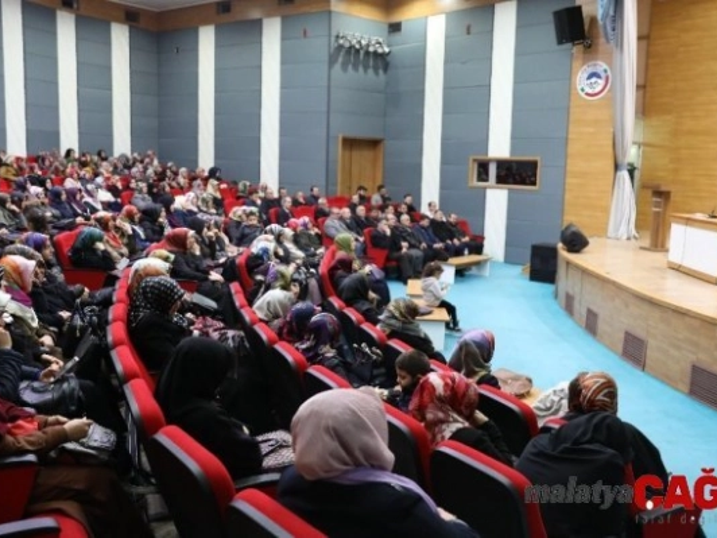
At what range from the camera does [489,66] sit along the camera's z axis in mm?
11965

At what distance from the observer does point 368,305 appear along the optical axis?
496 centimetres

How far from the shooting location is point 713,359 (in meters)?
4.66

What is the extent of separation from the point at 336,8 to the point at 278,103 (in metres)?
2.18

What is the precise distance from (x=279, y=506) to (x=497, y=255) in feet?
36.4

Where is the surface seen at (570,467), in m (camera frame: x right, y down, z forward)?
(0.69, 0.65, 2.19)

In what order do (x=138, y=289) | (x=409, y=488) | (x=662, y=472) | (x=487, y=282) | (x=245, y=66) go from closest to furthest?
(x=409, y=488)
(x=662, y=472)
(x=138, y=289)
(x=487, y=282)
(x=245, y=66)

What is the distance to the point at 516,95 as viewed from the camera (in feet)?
38.4

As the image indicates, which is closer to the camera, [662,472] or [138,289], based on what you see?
[662,472]

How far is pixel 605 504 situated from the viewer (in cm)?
213

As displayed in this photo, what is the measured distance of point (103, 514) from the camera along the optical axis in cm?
205

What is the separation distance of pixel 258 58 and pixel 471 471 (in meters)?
12.9

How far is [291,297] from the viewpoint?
418 cm

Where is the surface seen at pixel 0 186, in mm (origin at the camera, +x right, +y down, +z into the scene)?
(-5124, -1177, 9264)

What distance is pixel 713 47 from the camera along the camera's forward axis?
1055cm

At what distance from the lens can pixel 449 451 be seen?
1988mm

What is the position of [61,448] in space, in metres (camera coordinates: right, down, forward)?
(-1.00, 0.60, 2.18)

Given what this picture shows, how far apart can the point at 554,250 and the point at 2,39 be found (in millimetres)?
10429

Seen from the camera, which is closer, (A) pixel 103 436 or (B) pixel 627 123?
(A) pixel 103 436

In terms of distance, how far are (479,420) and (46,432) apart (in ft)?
5.11

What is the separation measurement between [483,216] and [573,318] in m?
5.14

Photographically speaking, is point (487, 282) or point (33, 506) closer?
point (33, 506)

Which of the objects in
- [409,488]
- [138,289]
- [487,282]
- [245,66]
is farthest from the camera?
[245,66]
